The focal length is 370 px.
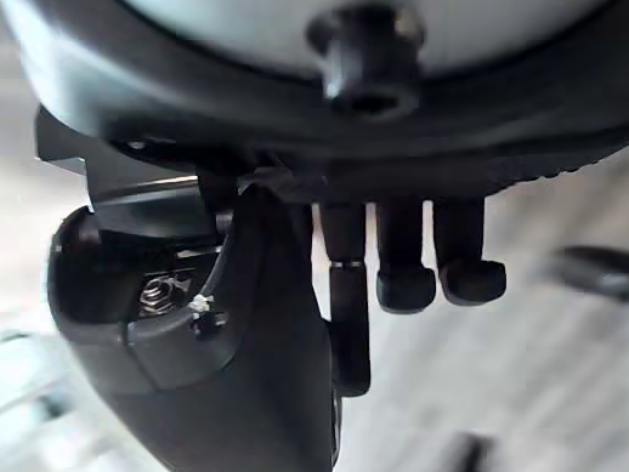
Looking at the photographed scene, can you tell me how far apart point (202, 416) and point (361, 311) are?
8.3cm

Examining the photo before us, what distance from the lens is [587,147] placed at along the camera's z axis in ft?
0.209

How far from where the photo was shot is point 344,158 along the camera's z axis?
0.219 ft

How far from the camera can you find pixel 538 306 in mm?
625

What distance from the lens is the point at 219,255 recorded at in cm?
6.2

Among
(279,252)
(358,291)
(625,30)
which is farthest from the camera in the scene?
(358,291)

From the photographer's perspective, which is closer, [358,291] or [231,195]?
[231,195]

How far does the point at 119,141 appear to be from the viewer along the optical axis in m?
0.061

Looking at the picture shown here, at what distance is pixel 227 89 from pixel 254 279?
29 mm

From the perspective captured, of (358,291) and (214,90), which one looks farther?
(358,291)

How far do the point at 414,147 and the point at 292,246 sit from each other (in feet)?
0.098

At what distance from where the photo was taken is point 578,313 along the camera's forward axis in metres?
0.586

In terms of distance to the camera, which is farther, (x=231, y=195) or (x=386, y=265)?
(x=386, y=265)

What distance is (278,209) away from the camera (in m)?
0.074

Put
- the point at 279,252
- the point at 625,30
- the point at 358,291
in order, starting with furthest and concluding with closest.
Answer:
the point at 358,291 → the point at 279,252 → the point at 625,30

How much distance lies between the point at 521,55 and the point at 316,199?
0.188 feet

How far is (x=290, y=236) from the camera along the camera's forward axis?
74 mm

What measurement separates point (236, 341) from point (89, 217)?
3.6cm

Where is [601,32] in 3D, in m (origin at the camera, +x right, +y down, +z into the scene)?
(0.039, -0.027, 0.048)

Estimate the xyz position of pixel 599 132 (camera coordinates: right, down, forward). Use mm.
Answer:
(49, -18, 61)

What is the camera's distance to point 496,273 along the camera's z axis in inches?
5.06

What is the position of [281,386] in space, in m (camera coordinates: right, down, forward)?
(-0.006, 0.027, 0.065)
